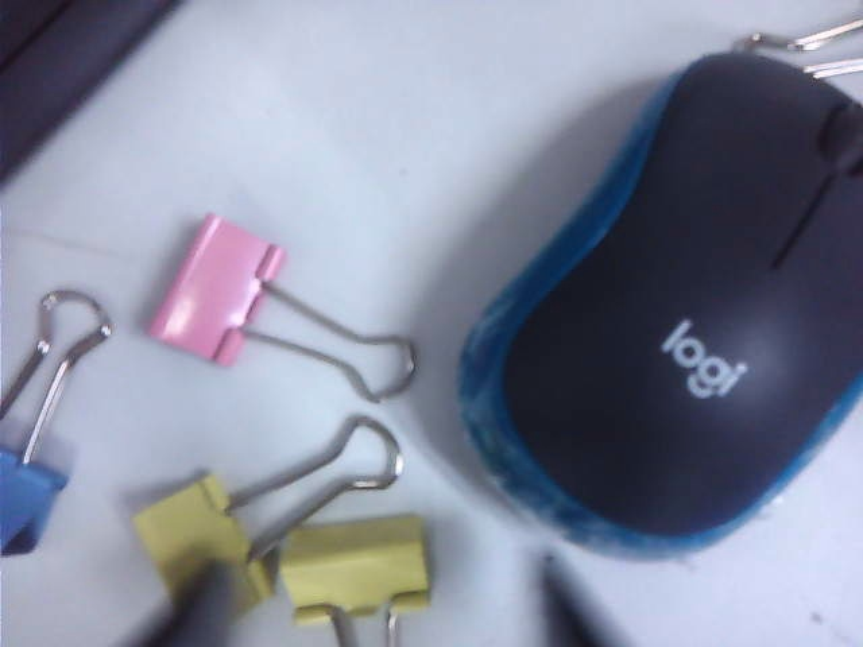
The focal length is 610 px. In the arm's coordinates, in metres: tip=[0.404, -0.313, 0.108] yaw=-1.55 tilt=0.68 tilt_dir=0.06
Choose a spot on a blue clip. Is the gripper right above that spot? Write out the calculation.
Blue clip: pixel (26, 494)
Going straight down, the gripper lands at: (394, 550)
Error right in the picture: about -0.069 m
Error up in the picture: about 0.007 m
Picture right, in the arm's axes = (cos(yaw), sin(yaw)) = (cos(-1.55), sin(-1.55)) = (0.021, -1.000)
Picture up, in the arm's axes = (-sin(yaw), cos(yaw)) = (1.000, 0.021)
Move = error right * picture right + error up * picture up = -0.069 * (0.021, -1.000) + 0.007 * (1.000, 0.021) = (0.006, 0.069) m
Goal = tip + move = (0.404, -0.313) + (0.006, 0.069) = (0.410, -0.244) m
Distance to move = sqrt(0.006^2 + 0.069^2) = 0.069 m
Lined up (within 0.02 m)? 0.069 >= 0.02, so no
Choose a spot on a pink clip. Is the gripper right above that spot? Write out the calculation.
Pink clip: pixel (217, 289)
Going straight down, the gripper lands at: (394, 550)
Error right in the picture: about -0.035 m
Error up in the picture: about 0.047 m
Picture right, in the arm's axes = (cos(yaw), sin(yaw)) = (cos(-1.55), sin(-1.55)) = (0.021, -1.000)
Picture up, in the arm's axes = (-sin(yaw), cos(yaw)) = (1.000, 0.021)
Move = error right * picture right + error up * picture up = -0.035 * (0.021, -1.000) + 0.047 * (1.000, 0.021) = (0.046, 0.036) m
Goal = tip + move = (0.404, -0.313) + (0.046, 0.036) = (0.450, -0.277) m
Distance to move = sqrt(0.046^2 + 0.036^2) = 0.058 m
Lined up (within 0.02 m)? 0.058 >= 0.02, so no
